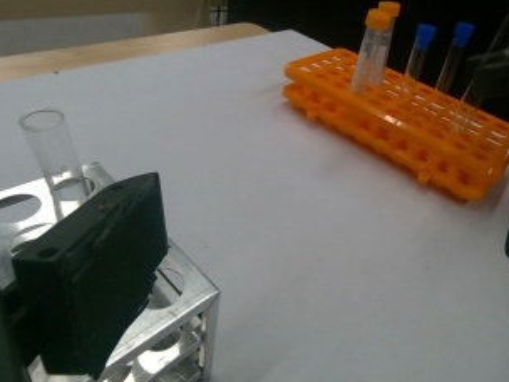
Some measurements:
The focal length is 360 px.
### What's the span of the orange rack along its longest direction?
237 mm

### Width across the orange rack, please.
84 mm

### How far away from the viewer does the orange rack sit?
343 mm

